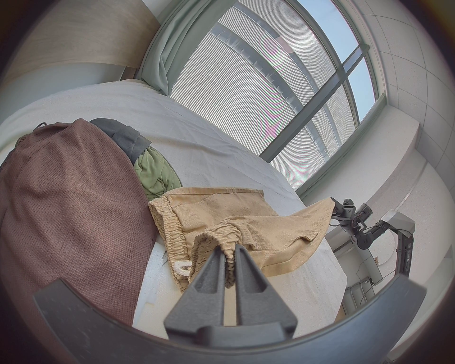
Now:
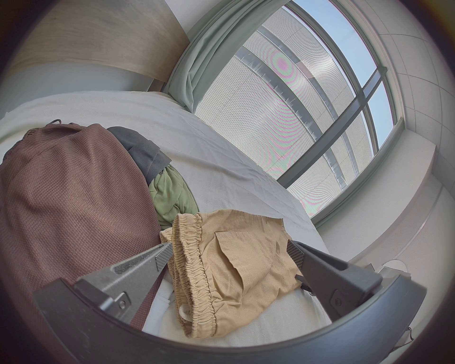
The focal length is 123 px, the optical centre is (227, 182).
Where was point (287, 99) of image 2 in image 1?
[267, 75]
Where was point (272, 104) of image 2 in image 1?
[249, 81]
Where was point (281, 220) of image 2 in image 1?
[261, 191]
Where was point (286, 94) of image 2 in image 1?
[266, 70]
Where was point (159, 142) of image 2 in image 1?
[138, 128]
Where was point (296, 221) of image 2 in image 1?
[279, 192]
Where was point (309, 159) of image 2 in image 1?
[289, 133]
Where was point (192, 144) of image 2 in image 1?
[170, 126]
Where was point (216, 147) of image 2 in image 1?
[194, 127]
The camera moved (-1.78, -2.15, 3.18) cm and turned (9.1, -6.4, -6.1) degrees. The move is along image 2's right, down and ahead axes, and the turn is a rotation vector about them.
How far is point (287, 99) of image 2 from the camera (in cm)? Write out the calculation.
Match in image 1: (267, 75)
Lens distortion: too large to triangulate
Estimated depth ≈ 96.2 cm
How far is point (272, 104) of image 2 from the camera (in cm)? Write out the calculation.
Match in image 1: (249, 81)
Lens distortion: too large to triangulate
Estimated depth ≈ 98.5 cm
